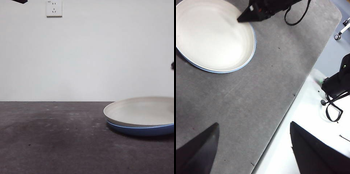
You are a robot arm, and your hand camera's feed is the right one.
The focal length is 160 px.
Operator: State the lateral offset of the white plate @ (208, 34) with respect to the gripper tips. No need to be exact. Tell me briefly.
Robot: 5 inches to the left, roughly.
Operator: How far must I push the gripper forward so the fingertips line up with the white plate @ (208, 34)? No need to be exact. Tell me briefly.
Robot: Around 14 inches to go.
